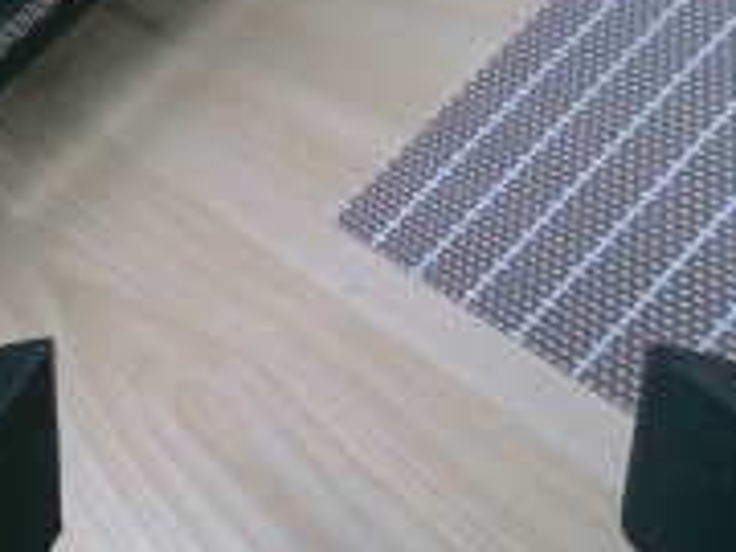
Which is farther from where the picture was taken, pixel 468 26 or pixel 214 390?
pixel 468 26

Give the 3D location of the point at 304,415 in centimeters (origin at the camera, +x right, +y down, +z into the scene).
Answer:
(-1.2, 2.6, 16.4)

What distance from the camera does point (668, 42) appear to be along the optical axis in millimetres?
187

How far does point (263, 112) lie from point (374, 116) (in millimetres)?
31

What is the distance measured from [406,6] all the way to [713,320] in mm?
112

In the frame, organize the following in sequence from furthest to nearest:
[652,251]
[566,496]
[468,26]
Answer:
[468,26], [652,251], [566,496]

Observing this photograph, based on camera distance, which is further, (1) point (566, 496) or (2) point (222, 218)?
(2) point (222, 218)

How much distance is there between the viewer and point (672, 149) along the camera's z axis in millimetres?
172

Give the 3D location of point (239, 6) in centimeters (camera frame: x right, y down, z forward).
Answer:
(-3.6, -7.5, 24.8)

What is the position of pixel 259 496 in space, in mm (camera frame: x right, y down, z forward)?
(-20, 40, 157)

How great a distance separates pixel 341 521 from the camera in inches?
5.89

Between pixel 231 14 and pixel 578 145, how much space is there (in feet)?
0.37

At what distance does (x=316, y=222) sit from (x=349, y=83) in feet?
0.14

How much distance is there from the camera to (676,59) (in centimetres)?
18.4

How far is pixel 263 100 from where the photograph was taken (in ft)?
0.72

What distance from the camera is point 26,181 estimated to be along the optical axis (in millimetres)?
237

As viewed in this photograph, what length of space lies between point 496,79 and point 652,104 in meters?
0.03

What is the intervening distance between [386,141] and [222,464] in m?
0.08

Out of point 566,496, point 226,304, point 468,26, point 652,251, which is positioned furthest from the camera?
point 468,26

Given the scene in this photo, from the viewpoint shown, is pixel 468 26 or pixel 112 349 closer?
pixel 112 349

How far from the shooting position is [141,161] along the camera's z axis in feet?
0.74

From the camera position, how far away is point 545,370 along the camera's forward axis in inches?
6.07

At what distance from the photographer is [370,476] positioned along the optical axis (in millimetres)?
153
